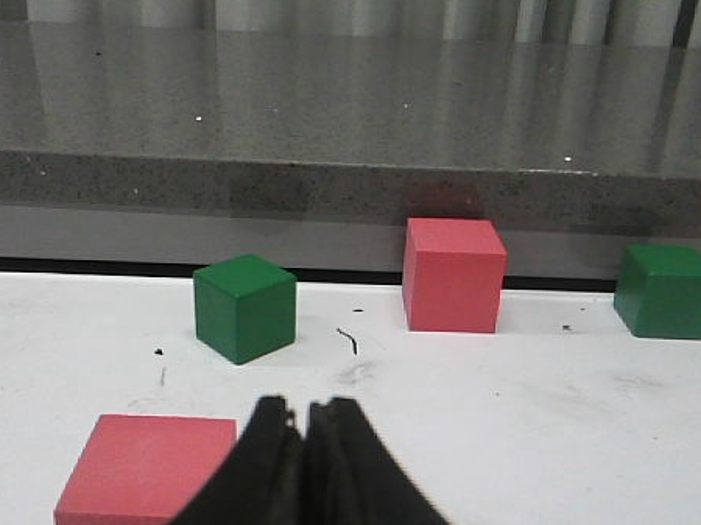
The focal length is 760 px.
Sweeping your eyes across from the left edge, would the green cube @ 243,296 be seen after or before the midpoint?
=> before
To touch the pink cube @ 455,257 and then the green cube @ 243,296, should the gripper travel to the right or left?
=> left
